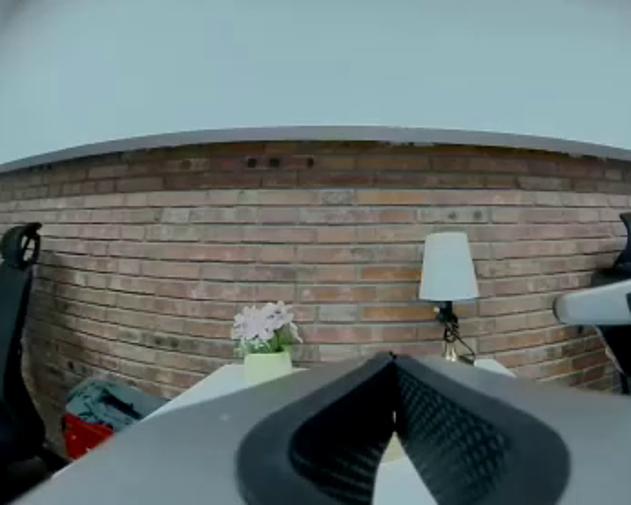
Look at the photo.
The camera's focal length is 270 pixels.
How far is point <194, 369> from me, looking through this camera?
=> Close to 88.6 centimetres.
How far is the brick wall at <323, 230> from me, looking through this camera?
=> Close to 84.1 centimetres.
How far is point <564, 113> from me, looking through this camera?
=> Close to 58.7 centimetres.
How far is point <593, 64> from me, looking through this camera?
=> Close to 55.9 centimetres.
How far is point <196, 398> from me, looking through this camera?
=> Close to 59.3 centimetres.
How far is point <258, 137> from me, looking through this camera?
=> Close to 81.5 centimetres.
